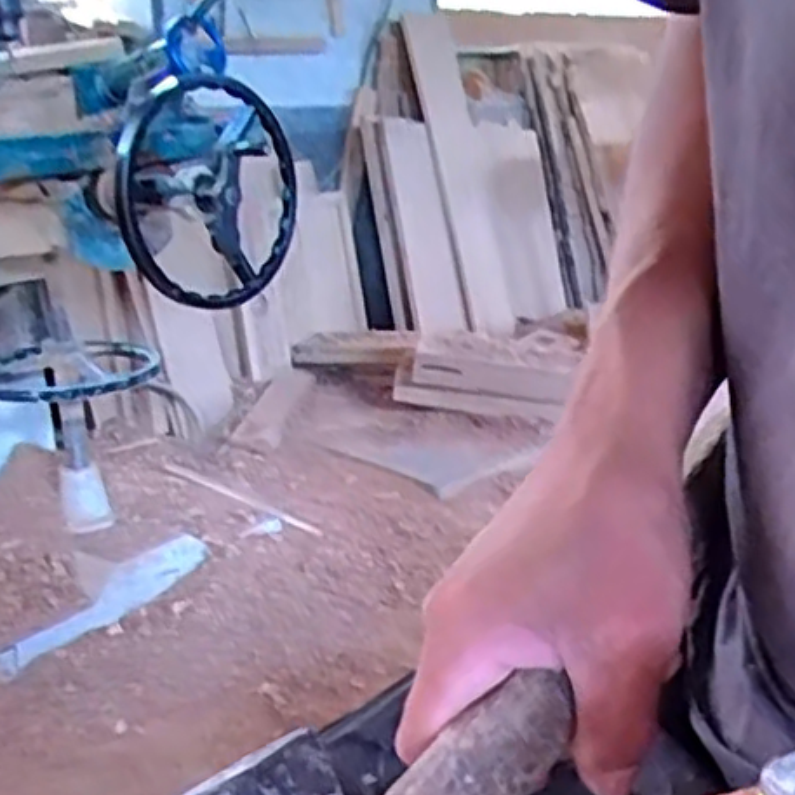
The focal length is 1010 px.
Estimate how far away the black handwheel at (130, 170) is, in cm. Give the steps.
Edges: (205, 74), (205, 311)
Physical size ≈ 31.2 cm
Size in pixels = 311 - 74 = 237 px
Distance = focal length × physical size / size in pixels = 1010 × 31.2 / 237 = 133.0 cm
